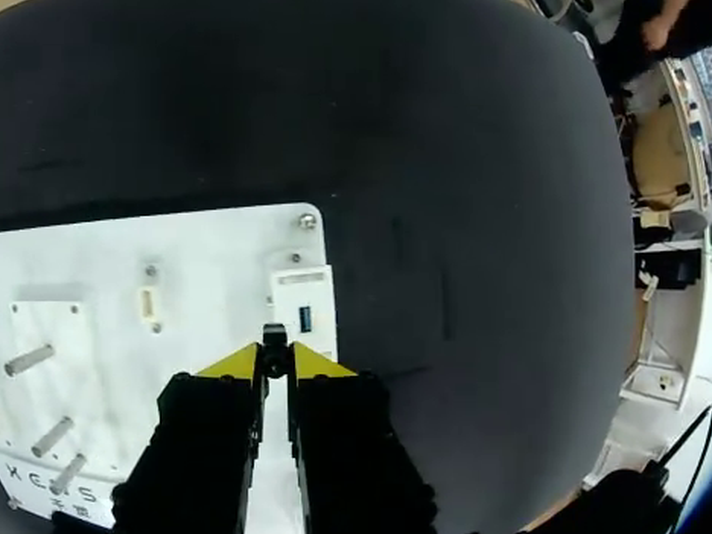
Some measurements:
Is the spot at pixel <479, 341> nearer to the camera than the spot at pixel <93, 308>, or the other way round? Closer: the spot at pixel <93, 308>
How much distance separates the camera from the spot at pixel <514, 285>? The camera is 23.2 cm from the spot at pixel <514, 285>.
What's the distance from my viewpoint to the spot at pixel <50, 192>? It's 12.5 cm away.
What's the straight distance from the spot at pixel <93, 308> over to the spot at pixel <543, 219>? About 33.1 cm, straight-line.
In this picture, how far from the camera is the spot at pixel <543, 219>? About 24.3 cm from the camera.
How far apart are the spot at pixel <289, 204> and the spot at pixel <479, 341> in real space, point to point? 16.6 cm or so.
